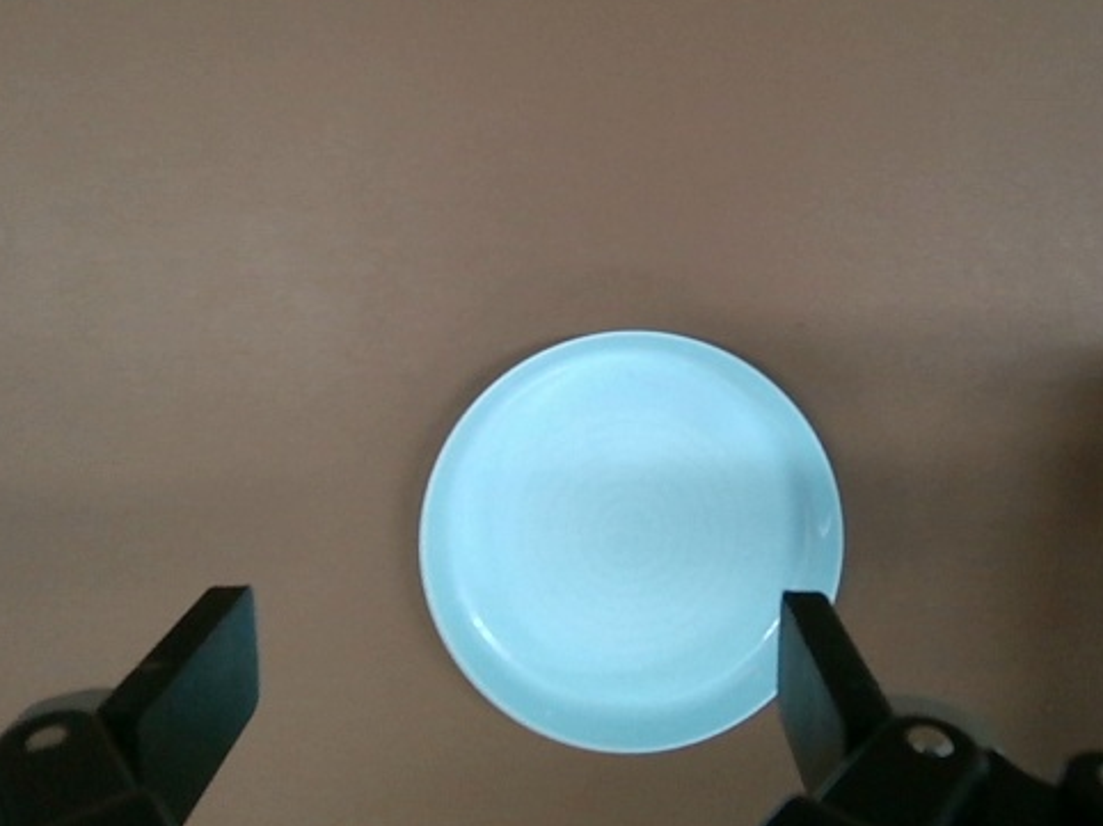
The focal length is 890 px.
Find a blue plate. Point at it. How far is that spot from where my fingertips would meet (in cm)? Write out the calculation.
Where the fingertips would meet: pixel (516, 640), depth: about 16.4 cm
Blue plate: pixel (628, 499), depth: about 40.4 cm
Ahead = object depth - fingertip depth = 40.4 - 16.4 = 24.0 cm
Right of the fingertips: about 3.6 cm
Down from the fingertips: about 2.7 cm
Distance = sqrt(ahead^2 + right^2 + down^2) = sqrt(24.0^2 + 3.6^2 + 2.7^2) = 24.4 cm
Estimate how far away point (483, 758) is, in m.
0.405
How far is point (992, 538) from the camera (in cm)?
41.2
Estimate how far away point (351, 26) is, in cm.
40.8
